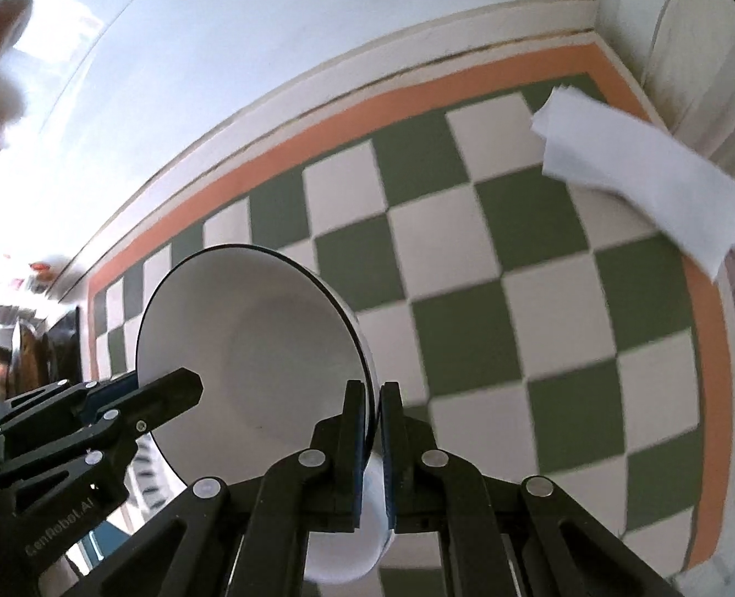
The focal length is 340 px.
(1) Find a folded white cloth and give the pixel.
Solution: (642, 173)
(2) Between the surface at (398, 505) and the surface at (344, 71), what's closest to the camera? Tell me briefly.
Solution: The surface at (398, 505) is the nearer one.
